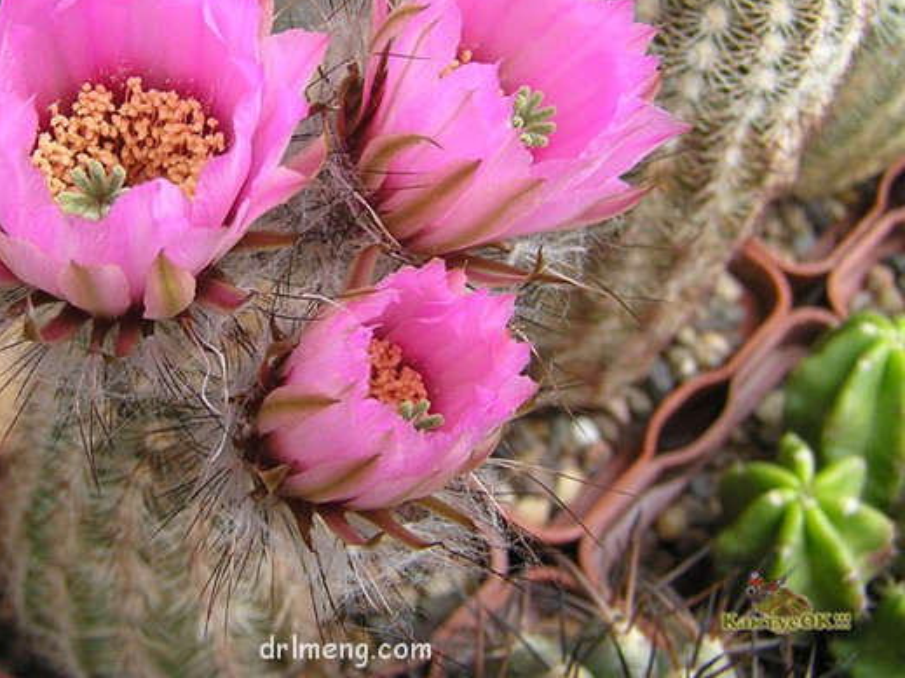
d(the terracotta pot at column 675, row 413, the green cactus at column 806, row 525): 2.7 inches.
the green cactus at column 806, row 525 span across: 1.3 inches.
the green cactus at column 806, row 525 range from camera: 13.3 inches.
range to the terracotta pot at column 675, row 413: 15.9 inches.
